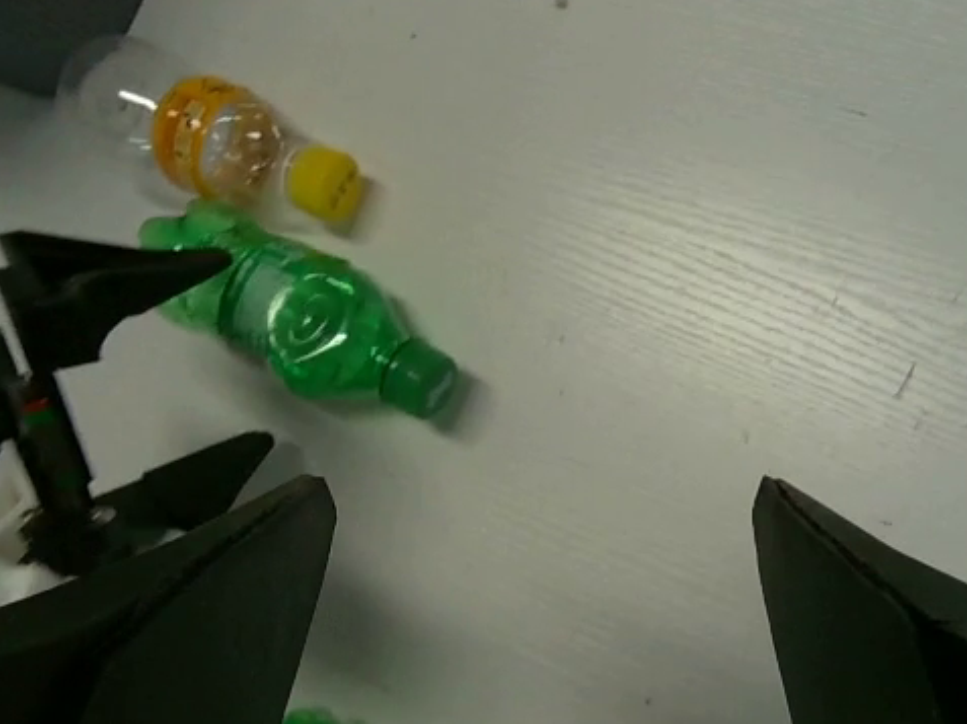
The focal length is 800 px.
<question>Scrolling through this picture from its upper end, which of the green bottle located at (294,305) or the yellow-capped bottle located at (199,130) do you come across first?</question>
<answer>the yellow-capped bottle</answer>
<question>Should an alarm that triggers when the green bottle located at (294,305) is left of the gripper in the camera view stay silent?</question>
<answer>no</answer>
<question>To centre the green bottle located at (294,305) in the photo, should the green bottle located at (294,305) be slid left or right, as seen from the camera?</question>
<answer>right</answer>
